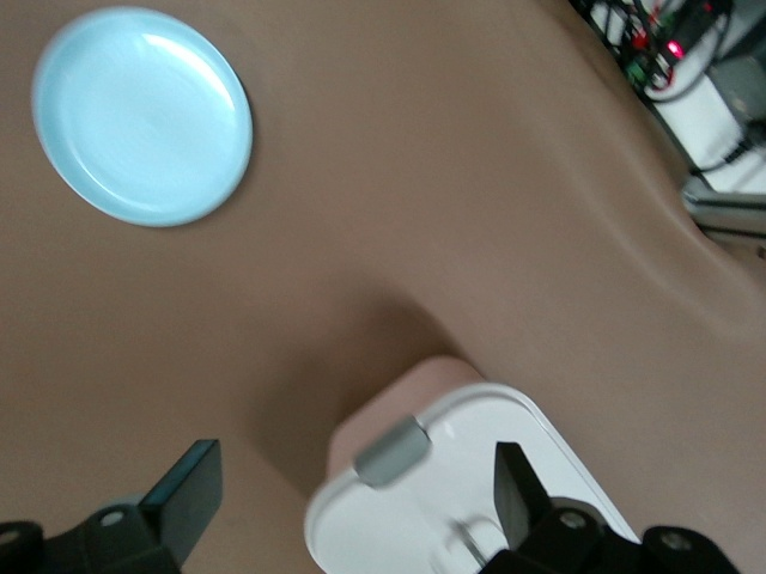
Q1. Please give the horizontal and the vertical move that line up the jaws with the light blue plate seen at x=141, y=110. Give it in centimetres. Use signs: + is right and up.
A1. -22.0, 20.8

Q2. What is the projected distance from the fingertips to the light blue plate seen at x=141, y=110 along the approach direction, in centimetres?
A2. 28.5

